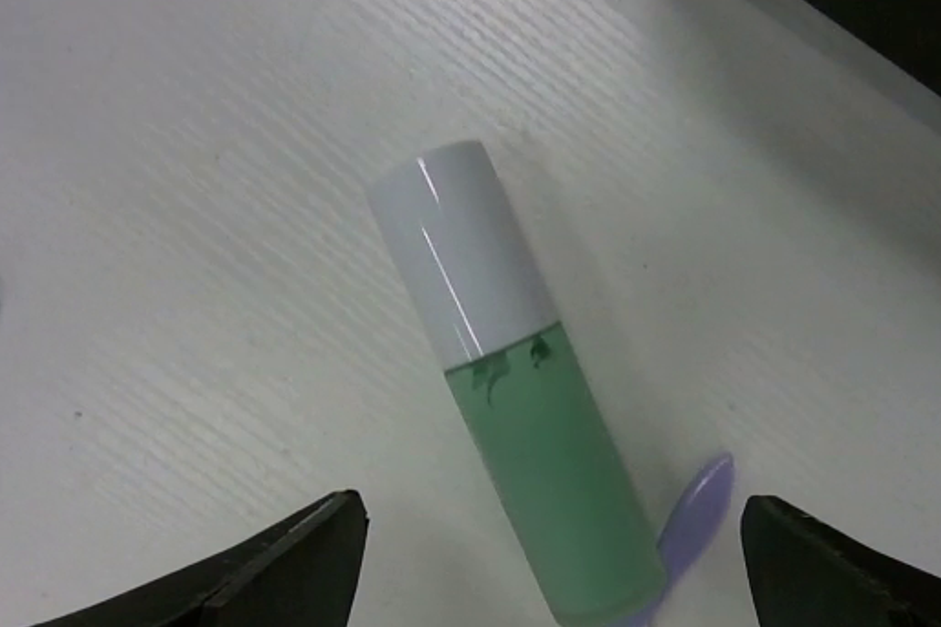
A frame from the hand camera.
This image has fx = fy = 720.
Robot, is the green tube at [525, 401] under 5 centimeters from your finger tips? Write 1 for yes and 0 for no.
1

